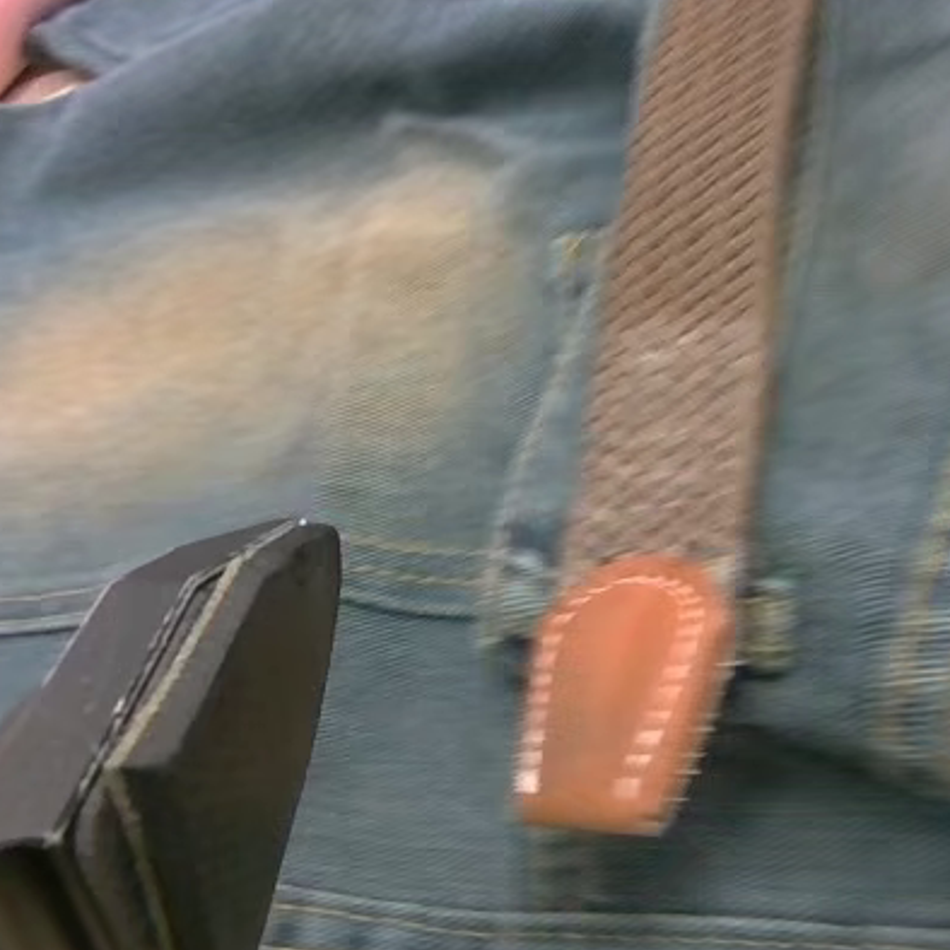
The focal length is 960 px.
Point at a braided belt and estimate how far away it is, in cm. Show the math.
Position in the image: (681, 379)
Edge pixels: (591, 387), (766, 408)
Size in pixels = √((766 - 591)² + (408 - 387)²) = 176 px
True size ≈ 2.7 cm
Distance from the camera = focal length · true size / size in pixels = 960 · 2.7 / 176 = 14.7 cm
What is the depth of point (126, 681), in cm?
6.6
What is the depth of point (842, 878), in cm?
12.4
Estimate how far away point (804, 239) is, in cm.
15.4
